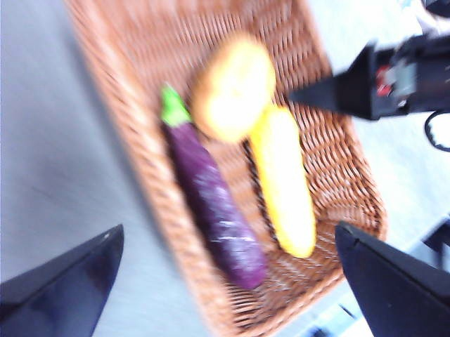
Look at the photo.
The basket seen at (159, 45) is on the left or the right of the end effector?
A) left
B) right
A

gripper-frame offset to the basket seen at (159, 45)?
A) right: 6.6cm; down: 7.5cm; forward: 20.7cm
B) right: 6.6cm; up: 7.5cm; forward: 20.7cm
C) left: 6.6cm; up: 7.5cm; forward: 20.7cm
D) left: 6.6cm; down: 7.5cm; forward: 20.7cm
C

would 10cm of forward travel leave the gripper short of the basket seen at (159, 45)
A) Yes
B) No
A

